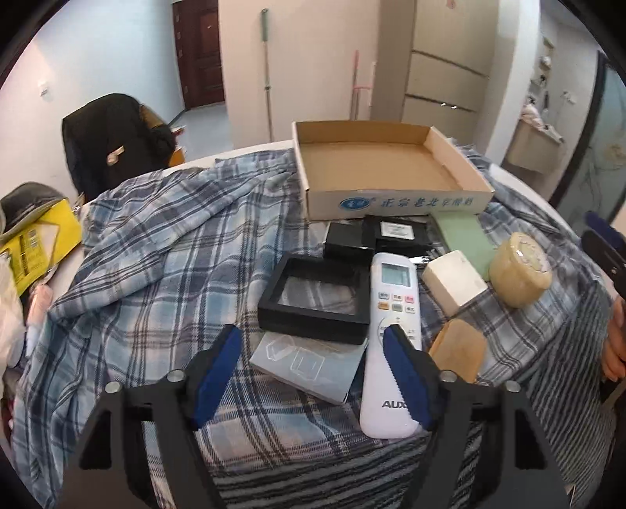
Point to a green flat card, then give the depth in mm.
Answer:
(466, 239), 231 mm

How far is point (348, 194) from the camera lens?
21.8 cm

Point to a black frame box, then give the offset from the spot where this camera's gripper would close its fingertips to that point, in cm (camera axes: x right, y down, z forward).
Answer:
(317,298), offset (0.4, -0.8, 6.2)

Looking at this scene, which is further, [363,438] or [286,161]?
[286,161]

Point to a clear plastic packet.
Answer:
[309,364]

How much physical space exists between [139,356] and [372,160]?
36.7 centimetres

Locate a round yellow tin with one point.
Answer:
(520,270)

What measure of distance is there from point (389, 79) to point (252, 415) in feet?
4.954

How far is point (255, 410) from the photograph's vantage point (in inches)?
5.01

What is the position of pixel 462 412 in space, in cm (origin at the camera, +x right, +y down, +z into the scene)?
(4.4, 4.4, 5.1)

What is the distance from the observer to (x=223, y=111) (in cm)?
286.6

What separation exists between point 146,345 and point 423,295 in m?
0.241

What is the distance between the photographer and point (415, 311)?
6.64 inches

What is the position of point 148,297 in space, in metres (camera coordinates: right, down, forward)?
(-0.152, 0.031, 0.182)

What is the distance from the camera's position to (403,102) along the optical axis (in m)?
0.955

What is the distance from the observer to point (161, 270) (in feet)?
0.653

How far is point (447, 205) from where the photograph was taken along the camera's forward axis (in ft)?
0.794

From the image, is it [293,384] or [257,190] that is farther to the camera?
[257,190]

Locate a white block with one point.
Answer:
[454, 282]

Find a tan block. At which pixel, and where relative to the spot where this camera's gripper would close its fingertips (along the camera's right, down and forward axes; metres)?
(460,351), offset (0.109, 0.029, 0.014)

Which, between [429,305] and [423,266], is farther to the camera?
[423,266]

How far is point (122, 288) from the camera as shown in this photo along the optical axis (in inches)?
6.67

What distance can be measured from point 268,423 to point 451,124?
1491 millimetres
